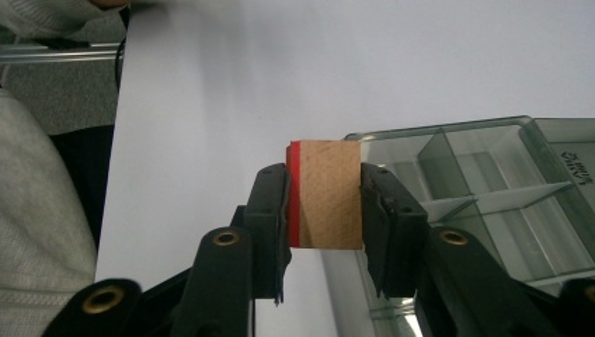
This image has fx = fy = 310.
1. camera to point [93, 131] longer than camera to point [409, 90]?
Yes.
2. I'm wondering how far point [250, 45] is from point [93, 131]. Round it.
22 cm.
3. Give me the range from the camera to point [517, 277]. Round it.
19 cm.
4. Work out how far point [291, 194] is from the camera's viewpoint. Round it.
8 cm.
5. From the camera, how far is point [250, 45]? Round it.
27 cm.
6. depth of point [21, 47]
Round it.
114 cm.
